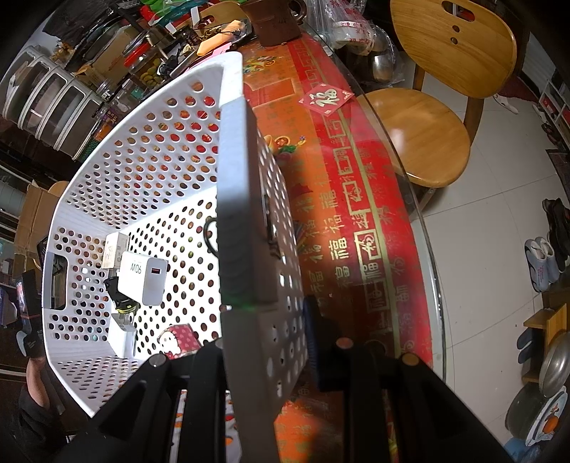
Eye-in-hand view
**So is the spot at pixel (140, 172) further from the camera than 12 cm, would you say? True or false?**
true

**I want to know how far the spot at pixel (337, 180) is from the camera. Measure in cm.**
19.3 cm or so.

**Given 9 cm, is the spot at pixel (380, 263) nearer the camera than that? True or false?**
false

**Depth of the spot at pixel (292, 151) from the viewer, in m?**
The spot at pixel (292, 151) sits about 0.216 m away.

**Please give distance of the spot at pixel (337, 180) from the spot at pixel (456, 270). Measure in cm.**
I'd say 91.0 cm.

